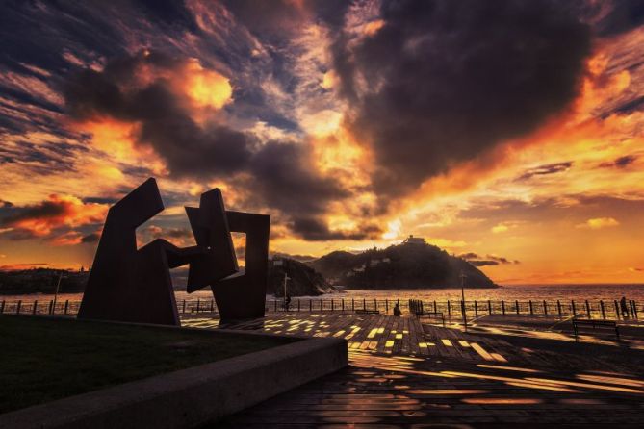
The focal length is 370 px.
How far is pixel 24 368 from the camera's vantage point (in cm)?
557

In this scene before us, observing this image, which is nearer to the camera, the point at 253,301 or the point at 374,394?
the point at 374,394

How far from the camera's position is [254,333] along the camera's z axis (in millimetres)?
9562

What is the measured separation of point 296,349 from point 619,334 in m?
21.7

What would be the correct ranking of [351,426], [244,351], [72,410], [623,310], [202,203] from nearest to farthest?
1. [72,410]
2. [351,426]
3. [244,351]
4. [202,203]
5. [623,310]

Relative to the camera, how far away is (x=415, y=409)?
15.4 feet

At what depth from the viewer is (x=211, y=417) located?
4.42 m

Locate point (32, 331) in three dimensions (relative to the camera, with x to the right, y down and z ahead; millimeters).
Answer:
(-8069, 3257, 10297)

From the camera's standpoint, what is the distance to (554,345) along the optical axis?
15.7 meters

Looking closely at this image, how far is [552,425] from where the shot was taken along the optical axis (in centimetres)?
416

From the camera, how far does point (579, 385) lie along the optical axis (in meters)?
6.12

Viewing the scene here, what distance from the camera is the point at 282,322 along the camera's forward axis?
62.9 feet

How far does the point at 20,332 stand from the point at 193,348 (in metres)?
5.77

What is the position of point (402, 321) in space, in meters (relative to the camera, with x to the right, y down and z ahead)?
(4.25, 5.64, 19.42)

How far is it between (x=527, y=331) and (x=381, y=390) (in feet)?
62.6

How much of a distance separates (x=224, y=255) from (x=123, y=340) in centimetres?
960

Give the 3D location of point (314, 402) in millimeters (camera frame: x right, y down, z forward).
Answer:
(-108, 2634, 5176)

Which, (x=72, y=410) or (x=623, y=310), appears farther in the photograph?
(x=623, y=310)

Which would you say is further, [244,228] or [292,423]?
[244,228]

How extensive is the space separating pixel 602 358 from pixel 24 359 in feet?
53.3

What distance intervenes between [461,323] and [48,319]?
25.0 metres

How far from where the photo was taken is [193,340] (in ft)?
29.8

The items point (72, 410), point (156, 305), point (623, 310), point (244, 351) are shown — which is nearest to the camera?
point (72, 410)
